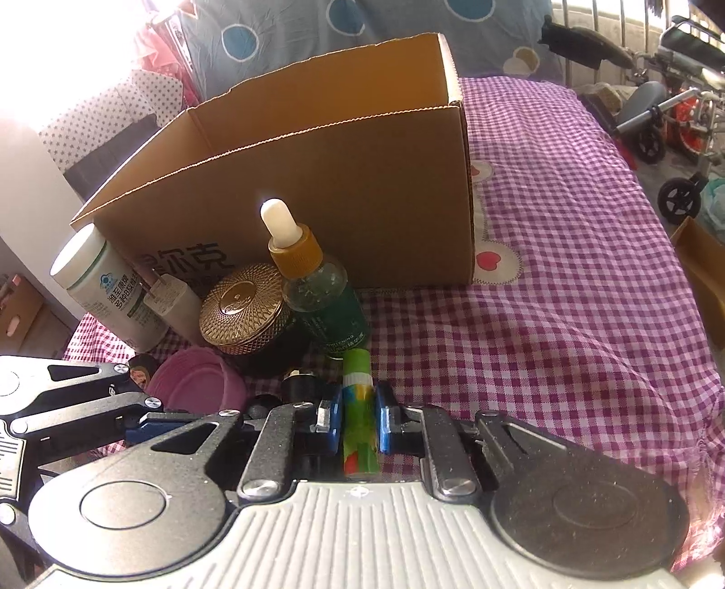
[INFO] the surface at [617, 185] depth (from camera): 201 mm
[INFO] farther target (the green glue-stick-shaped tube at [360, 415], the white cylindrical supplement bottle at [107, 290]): The white cylindrical supplement bottle
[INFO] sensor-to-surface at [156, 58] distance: 1121 mm
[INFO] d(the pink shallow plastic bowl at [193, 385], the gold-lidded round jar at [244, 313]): 73 mm
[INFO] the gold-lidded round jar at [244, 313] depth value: 162 mm
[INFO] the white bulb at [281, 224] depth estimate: 122 mm
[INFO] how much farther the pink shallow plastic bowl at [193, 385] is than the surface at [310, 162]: 58 mm
